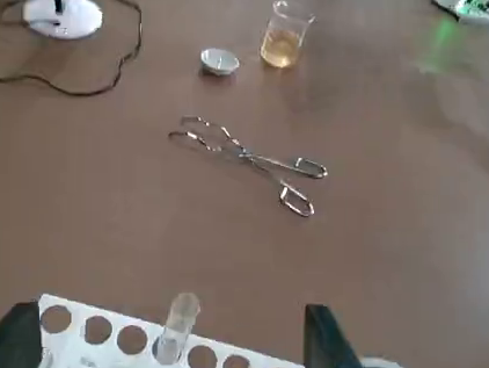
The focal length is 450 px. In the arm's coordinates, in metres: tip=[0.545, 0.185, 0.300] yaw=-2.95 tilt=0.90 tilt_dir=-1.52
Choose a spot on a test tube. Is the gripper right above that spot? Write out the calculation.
Test tube: pixel (176, 320)
Going straight down, the gripper lands: below the picture
Offset right in the picture ≈ 0.016 m
Offset up in the picture ≈ 0.064 m
Picture right, in the arm's axes = (cos(yaw), sin(yaw)) = (cos(-2.95), sin(-2.95)) = (-0.982, -0.190)
Picture up, in the arm's axes = (-sin(yaw), cos(yaw)) = (0.190, -0.982)
Move = offset right × picture right + offset up × picture up = 0.016 × (-0.982, -0.190) + 0.064 × (0.190, -0.982) = (-0.004, -0.066) m
New position = tip + move = (0.545, 0.185) + (-0.004, -0.066) = (0.541, 0.119) m
Distance to move = √((-0.004)² + (-0.066)²) = 0.066 m
Lined up (within 0.02 m)? 0.066 ≥ 0.02, so no
